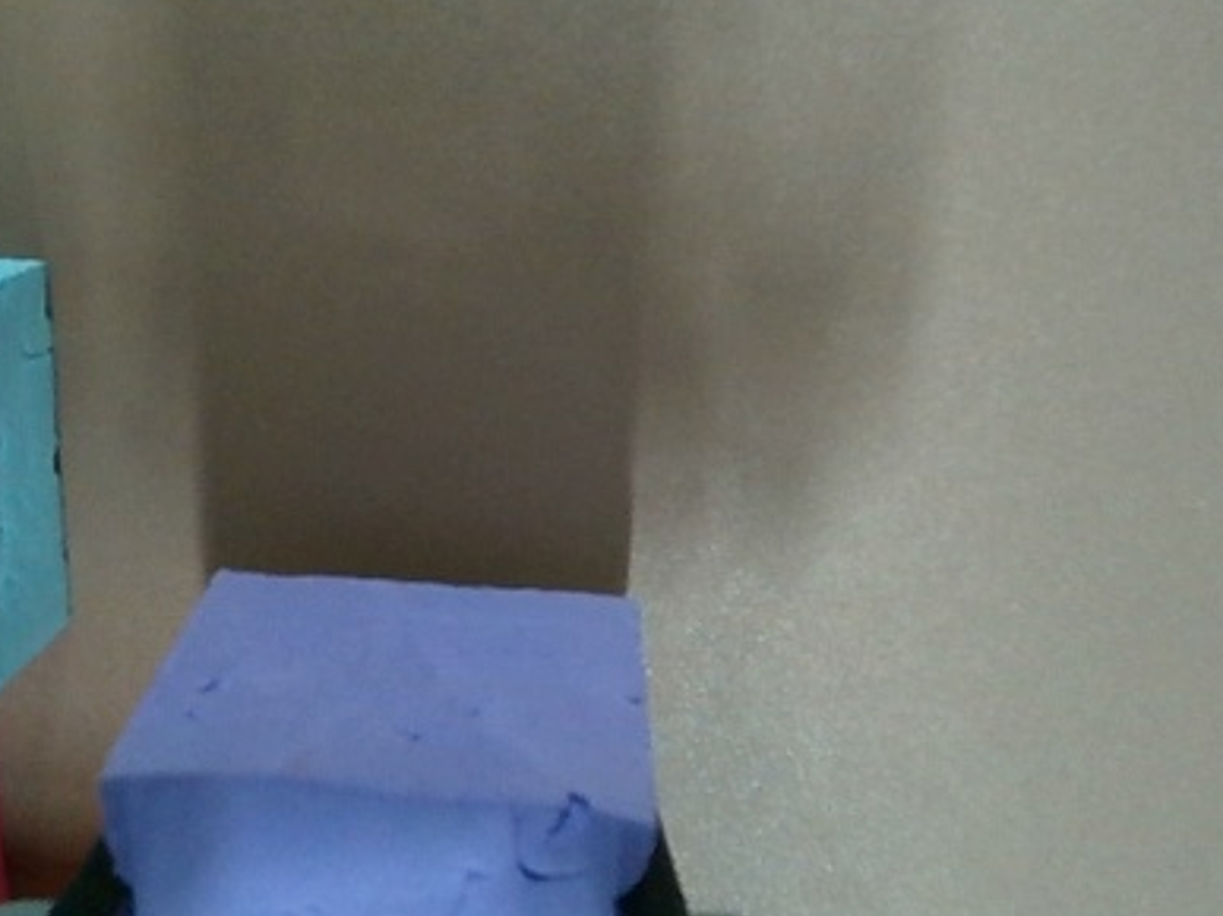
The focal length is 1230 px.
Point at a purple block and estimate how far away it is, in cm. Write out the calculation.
Position in the image: (377, 791)
Endpoints: (121, 871), (639, 871)
Span in the image = 639 - 121 = 518 px
Physical span ~ 5.6 cm
Distance = focal length * physical span / span in the image = 1230 * 5.6 / 518 = 13.3 cm
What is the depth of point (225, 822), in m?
0.130
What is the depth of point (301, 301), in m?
0.184
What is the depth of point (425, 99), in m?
0.173
